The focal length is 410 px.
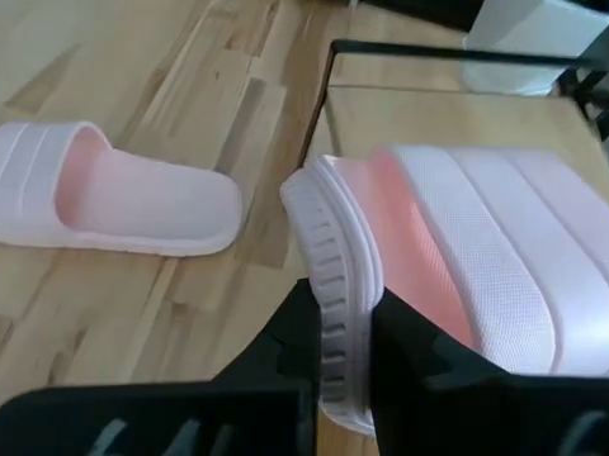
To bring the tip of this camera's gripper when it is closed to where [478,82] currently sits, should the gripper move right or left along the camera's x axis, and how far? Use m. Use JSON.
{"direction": "right", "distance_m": 0.216}

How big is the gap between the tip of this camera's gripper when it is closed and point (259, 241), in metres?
0.268

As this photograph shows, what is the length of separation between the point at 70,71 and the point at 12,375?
312 mm

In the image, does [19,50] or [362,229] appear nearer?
[362,229]

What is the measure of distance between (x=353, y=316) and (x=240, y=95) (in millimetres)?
416

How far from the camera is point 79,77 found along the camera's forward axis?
432 millimetres

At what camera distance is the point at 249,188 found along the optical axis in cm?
40.1

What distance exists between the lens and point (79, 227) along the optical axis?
31.7 centimetres

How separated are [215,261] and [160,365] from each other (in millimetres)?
93

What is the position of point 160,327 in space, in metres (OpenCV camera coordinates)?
(-0.112, 0.077, 0.318)

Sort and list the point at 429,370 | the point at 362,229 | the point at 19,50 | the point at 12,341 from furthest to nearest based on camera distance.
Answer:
the point at 19,50 → the point at 12,341 → the point at 362,229 → the point at 429,370

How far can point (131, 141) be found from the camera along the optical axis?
403 millimetres

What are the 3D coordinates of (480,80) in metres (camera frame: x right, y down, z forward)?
(0.226, -0.190, 0.527)

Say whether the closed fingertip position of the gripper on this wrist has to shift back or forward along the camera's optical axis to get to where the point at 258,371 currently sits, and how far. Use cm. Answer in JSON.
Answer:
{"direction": "back", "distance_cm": 4.8}

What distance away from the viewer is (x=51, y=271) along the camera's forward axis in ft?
1.063

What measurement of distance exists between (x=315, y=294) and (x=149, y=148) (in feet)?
1.171

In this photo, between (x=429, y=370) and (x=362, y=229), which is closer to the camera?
(x=429, y=370)

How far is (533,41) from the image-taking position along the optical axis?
18.04 inches

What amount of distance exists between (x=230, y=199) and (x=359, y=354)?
27.7 cm

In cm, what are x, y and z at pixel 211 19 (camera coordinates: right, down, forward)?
(-11.8, -26.5, 52.0)

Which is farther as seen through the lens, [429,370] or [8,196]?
[8,196]

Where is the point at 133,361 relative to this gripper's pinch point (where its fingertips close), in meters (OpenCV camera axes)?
(-0.137, 0.080, 0.194)

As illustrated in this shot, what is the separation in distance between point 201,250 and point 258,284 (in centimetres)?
5.6

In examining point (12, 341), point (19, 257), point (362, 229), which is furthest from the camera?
point (19, 257)

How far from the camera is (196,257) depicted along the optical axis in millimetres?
352

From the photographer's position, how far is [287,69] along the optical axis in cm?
49.8

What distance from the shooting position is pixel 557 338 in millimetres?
114
